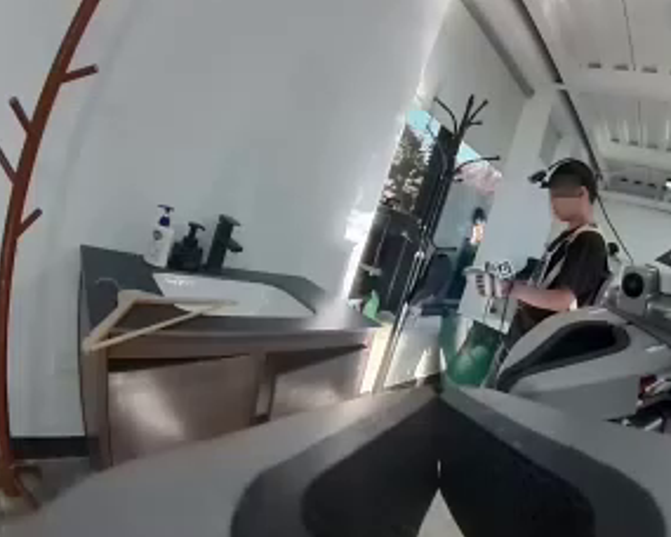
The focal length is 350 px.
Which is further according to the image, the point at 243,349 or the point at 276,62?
the point at 276,62

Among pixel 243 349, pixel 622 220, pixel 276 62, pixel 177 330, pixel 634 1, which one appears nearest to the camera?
pixel 177 330

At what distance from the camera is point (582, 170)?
44.61 inches

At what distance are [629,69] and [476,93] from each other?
139.3 centimetres

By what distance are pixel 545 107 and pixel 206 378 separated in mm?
3082

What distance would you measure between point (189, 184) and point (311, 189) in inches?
18.17

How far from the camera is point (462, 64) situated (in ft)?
6.246

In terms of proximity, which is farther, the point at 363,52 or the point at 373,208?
the point at 373,208

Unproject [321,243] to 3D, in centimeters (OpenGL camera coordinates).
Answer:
(-6.0, 10.1, -150.1)

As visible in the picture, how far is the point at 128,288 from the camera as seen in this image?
0.831 m

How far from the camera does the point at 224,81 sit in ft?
3.426

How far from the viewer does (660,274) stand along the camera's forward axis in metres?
0.170

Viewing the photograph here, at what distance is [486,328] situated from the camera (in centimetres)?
199.4

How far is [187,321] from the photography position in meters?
0.792

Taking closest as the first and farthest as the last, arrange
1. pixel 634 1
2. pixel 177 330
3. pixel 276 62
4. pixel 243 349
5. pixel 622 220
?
pixel 177 330 < pixel 243 349 < pixel 276 62 < pixel 634 1 < pixel 622 220

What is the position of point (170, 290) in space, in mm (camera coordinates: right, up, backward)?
(-418, -61, -919)

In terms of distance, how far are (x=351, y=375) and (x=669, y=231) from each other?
175.42 inches

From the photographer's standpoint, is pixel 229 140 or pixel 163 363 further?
pixel 229 140

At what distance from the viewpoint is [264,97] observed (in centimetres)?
113.8

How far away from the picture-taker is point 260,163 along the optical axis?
4.002ft

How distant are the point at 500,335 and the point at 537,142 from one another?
1746mm

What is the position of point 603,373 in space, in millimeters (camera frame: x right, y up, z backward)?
(131, -59, -146)

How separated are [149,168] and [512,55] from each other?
8.025 ft
